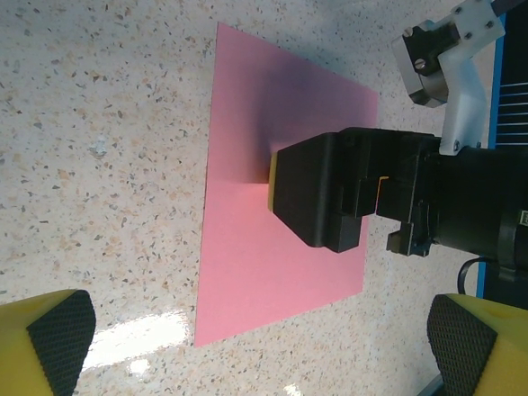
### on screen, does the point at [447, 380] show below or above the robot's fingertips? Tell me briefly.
In the image, the point at [447, 380] is below the robot's fingertips.

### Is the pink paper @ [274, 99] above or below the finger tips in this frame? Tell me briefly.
The pink paper @ [274, 99] appears above the finger tips in the frame.

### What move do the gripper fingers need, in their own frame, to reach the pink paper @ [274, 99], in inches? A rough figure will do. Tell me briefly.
0 inches right, 1 inch up and 7 inches forward.

